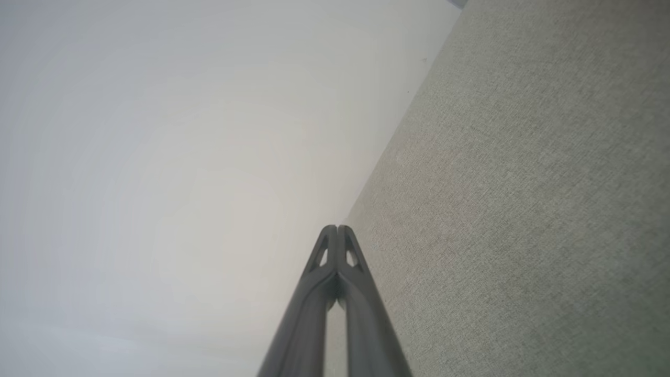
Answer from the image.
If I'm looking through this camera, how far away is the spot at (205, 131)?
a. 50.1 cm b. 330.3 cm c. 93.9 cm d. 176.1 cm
a
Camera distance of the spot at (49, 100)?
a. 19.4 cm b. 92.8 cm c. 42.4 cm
c
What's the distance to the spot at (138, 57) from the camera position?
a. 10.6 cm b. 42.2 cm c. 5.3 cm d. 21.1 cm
b
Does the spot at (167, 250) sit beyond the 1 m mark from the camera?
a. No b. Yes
a
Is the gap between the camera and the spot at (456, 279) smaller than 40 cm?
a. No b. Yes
b
